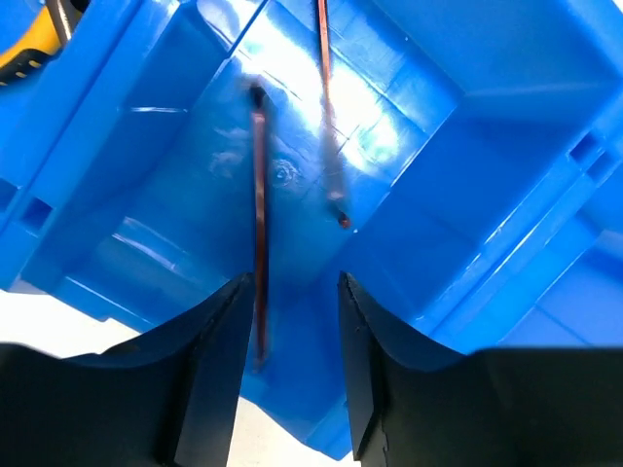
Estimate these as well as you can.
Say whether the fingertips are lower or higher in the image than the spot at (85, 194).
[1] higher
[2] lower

2

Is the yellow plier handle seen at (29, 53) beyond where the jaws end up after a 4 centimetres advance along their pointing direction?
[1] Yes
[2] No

1

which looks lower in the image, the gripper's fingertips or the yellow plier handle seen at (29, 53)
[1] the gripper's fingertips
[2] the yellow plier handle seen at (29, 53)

1

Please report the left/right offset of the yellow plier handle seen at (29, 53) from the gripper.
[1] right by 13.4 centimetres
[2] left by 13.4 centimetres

2

